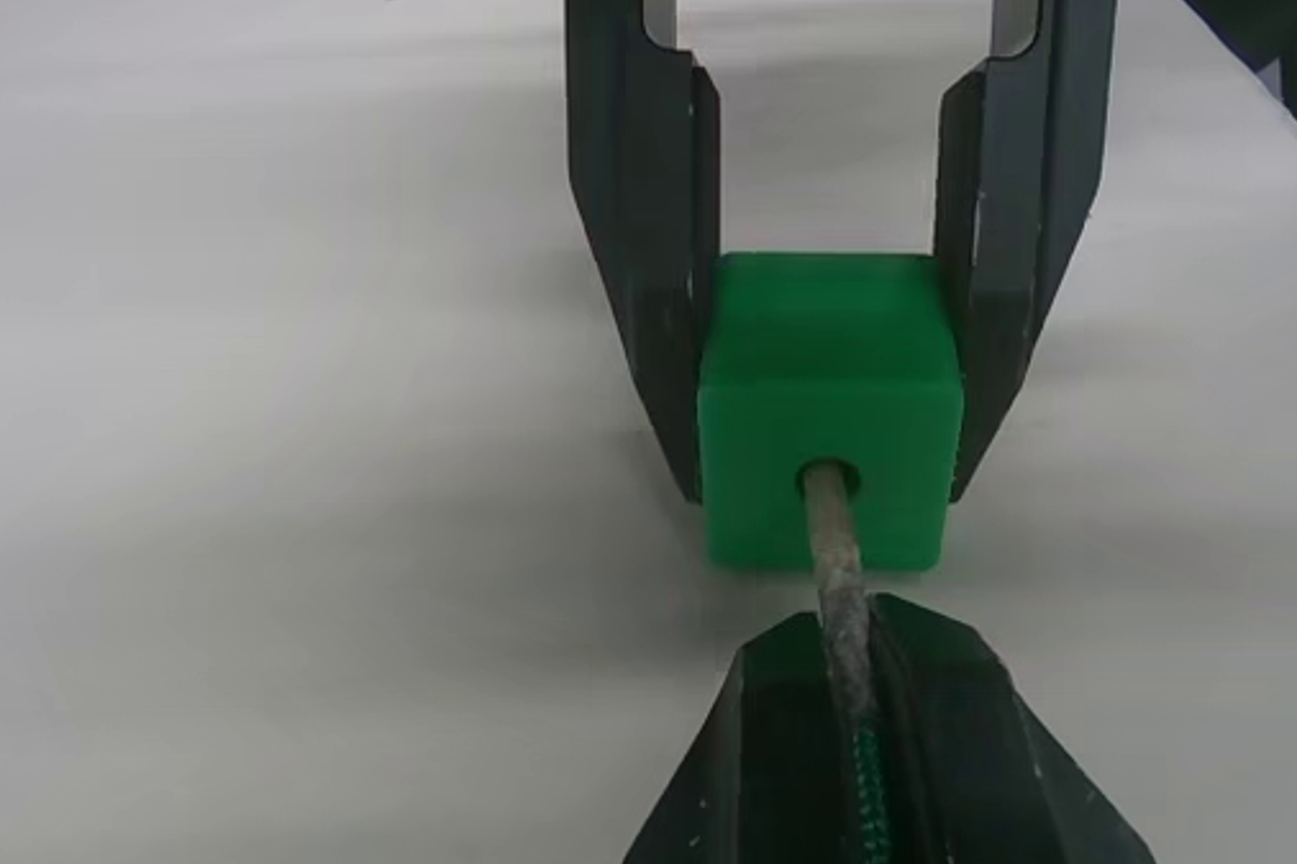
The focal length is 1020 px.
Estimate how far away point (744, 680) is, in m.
0.078
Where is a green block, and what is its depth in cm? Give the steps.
Location: (834, 344)
Endpoints: (701, 412), (962, 412)
Size in the image = 962 - 701 = 261 px
Real size ≈ 2.8 cm
Distance from the camera = focal length × real size / size in the image = 1020 × 2.8 / 261 = 10.9 cm
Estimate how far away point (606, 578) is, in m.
0.125
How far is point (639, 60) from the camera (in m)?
0.106
